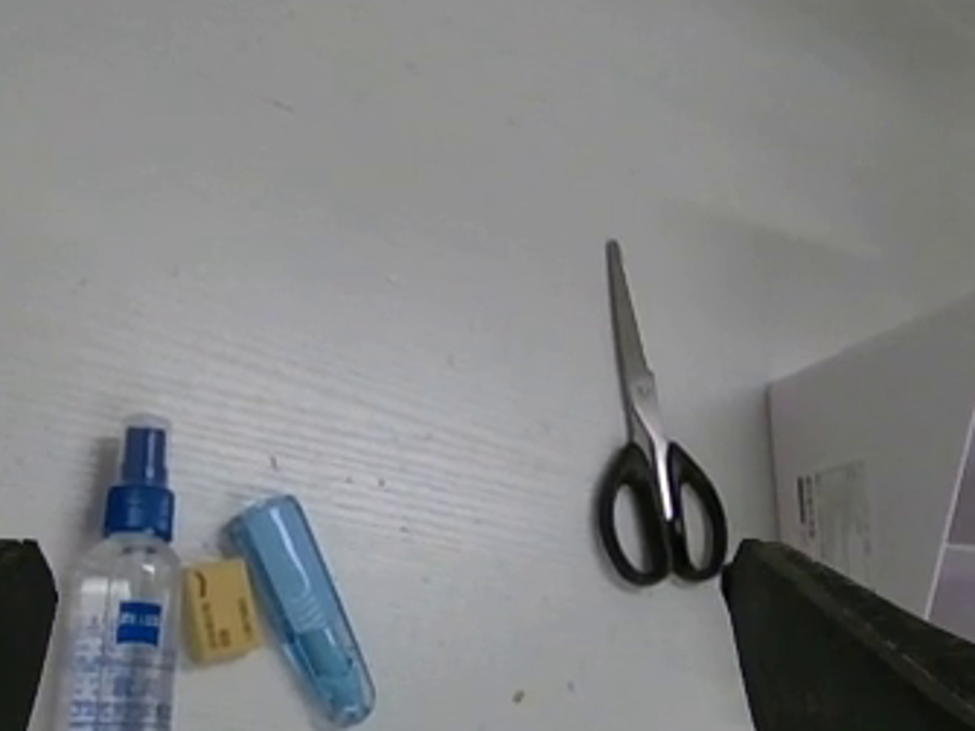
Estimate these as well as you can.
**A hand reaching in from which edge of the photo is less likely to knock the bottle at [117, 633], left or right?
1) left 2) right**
2

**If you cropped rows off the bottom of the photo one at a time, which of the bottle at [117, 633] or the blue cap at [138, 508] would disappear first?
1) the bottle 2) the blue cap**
1

